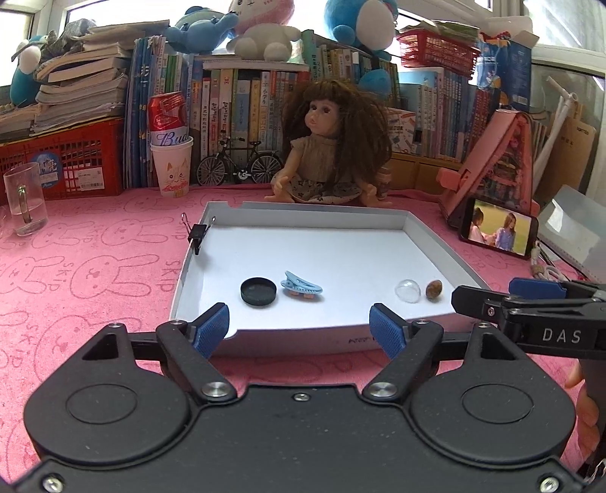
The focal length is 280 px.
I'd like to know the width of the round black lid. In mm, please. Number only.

33

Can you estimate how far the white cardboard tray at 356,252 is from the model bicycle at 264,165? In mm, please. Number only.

286

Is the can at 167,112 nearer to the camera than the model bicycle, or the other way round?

can

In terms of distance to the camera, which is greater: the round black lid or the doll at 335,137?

doll

